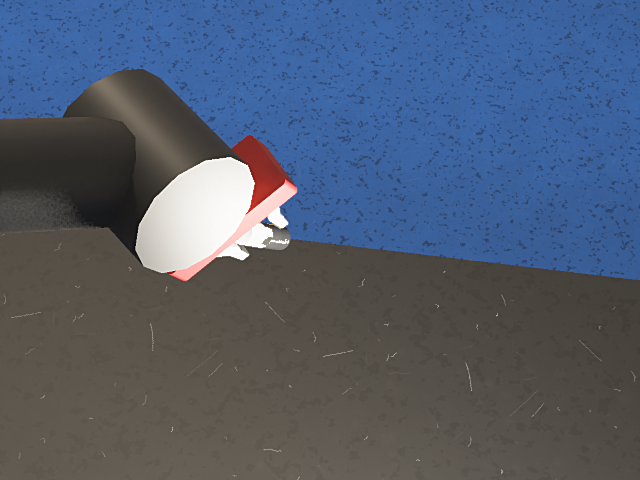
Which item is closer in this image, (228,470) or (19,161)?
(19,161)

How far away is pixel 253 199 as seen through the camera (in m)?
1.340

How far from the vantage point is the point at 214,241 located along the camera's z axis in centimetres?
124.6

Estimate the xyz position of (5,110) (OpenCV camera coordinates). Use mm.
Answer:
(-479, -197, 3080)

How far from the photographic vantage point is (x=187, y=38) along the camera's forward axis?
10.450ft

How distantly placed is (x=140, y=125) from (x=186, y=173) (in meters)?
0.047

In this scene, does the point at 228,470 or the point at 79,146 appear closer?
the point at 79,146

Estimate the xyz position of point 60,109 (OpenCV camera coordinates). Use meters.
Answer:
(-0.396, -0.199, 3.082)

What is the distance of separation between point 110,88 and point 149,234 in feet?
0.317

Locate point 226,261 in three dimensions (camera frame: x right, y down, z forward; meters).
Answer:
(-0.089, 0.020, 1.923)

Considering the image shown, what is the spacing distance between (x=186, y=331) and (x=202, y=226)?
64.8 centimetres

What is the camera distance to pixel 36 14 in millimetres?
3221

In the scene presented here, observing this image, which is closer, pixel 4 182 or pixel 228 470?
pixel 4 182

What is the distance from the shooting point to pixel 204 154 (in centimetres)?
119.4

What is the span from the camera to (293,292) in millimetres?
1898

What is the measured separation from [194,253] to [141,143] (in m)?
0.083

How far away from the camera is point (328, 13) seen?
3.224 metres

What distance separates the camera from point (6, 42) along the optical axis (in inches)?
125.13

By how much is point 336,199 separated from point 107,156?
178.2 cm

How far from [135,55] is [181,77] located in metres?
0.089

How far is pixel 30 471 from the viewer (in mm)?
1765
